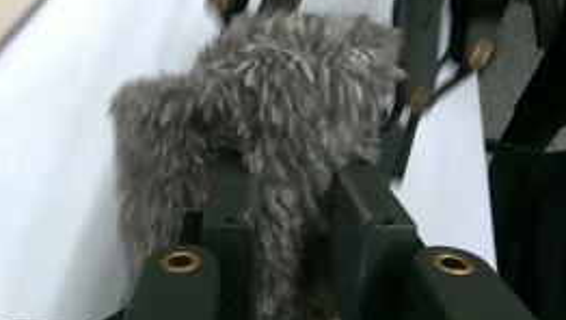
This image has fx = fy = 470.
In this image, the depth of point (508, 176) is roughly 0.42 metres.
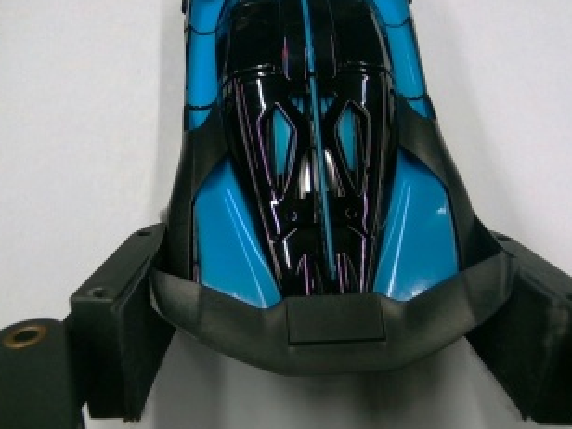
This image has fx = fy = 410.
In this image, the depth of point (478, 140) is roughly 0.13 metres.
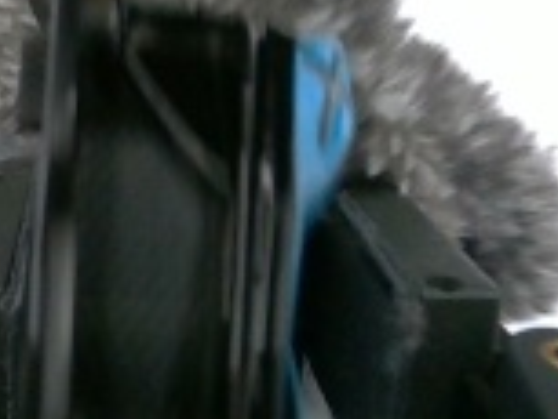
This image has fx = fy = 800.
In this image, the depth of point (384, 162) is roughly 0.10 metres.
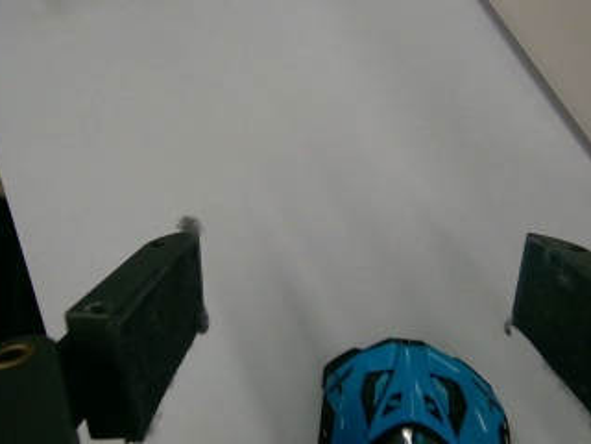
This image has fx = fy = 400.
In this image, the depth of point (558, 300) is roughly 0.08 metres.
